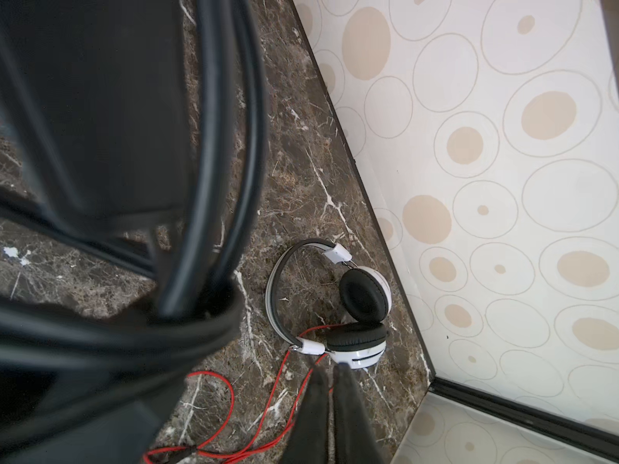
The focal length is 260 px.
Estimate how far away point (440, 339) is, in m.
0.65
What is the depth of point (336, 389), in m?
0.10
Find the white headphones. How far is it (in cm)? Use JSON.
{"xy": [356, 342], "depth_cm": 39.7}
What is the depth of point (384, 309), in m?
0.44
